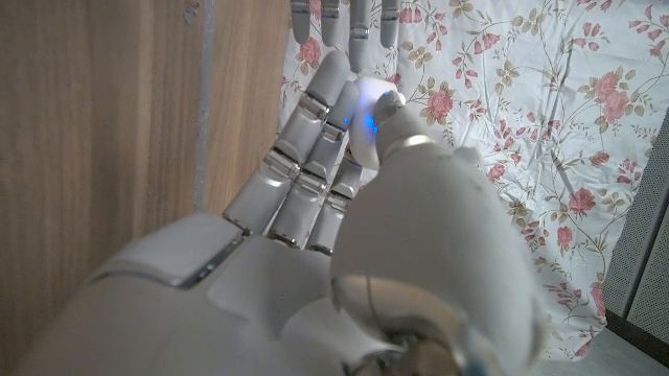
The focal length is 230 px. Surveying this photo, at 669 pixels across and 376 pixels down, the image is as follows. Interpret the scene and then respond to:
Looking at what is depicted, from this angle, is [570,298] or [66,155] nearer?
[66,155]

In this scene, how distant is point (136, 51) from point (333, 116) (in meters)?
0.181

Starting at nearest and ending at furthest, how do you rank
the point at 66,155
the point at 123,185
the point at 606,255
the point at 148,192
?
the point at 66,155 → the point at 123,185 → the point at 148,192 → the point at 606,255

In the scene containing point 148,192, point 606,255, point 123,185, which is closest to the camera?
point 123,185

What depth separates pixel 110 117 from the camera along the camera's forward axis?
0.170 metres

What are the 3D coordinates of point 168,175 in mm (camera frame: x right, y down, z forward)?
(-172, -19, 234)

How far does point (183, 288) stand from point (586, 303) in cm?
89.2

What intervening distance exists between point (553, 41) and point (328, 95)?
671mm

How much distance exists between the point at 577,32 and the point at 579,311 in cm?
62.6

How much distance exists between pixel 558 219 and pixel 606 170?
5.60 inches

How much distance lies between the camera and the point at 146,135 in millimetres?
202

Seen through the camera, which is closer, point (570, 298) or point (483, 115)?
point (483, 115)

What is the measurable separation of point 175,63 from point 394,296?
0.898ft

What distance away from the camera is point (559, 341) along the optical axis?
0.626m

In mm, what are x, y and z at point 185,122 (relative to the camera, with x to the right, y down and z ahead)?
(-163, -72, 246)

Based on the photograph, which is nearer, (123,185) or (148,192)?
(123,185)

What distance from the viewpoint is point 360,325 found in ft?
0.188

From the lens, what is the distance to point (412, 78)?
52.5cm

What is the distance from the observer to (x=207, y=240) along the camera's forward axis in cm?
6.8

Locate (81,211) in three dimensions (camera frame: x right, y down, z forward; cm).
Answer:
(-17.9, 1.0, 16.1)

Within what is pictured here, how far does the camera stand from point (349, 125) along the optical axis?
0.433ft

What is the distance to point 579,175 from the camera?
546 mm

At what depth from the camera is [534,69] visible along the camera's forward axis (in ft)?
1.687
